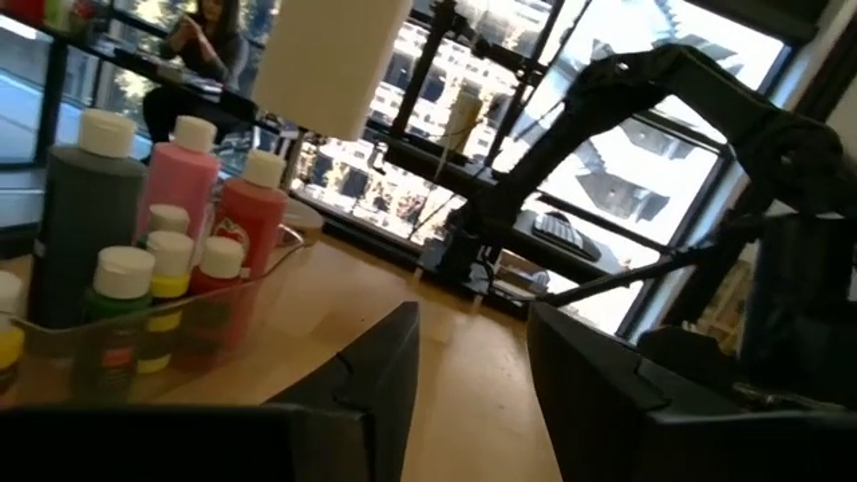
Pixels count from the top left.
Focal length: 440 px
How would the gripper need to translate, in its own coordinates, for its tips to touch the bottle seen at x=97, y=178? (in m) It needs 0.212m to the left, 0.005m up and 0.158m forward.
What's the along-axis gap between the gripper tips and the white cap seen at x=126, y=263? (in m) About 0.133m.
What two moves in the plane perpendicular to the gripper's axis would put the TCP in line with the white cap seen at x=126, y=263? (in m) Aligning the claw with the white cap seen at x=126, y=263 in the gripper's own frame takes 0.188m to the left and 0.039m down.
